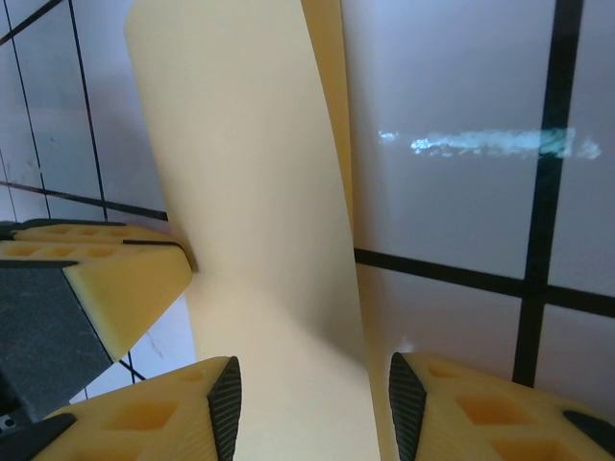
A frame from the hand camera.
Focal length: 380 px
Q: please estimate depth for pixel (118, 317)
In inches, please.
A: Around 4.7 in.
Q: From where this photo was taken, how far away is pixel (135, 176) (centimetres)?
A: Approximately 17.0 cm.
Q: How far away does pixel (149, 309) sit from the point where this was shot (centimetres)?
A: About 12.9 cm.
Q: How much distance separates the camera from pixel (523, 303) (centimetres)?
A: Estimated at 7.5 cm.
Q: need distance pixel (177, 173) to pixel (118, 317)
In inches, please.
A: About 2.2 in apart.
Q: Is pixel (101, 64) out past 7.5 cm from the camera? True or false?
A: true
